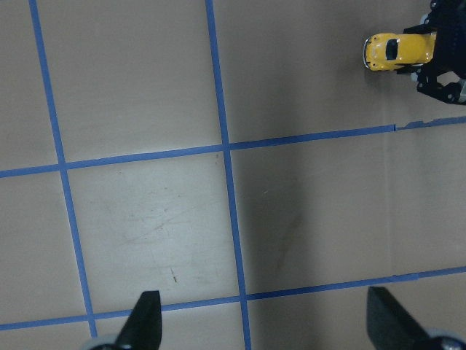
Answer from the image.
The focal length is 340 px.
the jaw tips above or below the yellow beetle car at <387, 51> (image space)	below
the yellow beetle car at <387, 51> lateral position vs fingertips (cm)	right by 18.1
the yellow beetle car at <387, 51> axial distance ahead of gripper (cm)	29.7
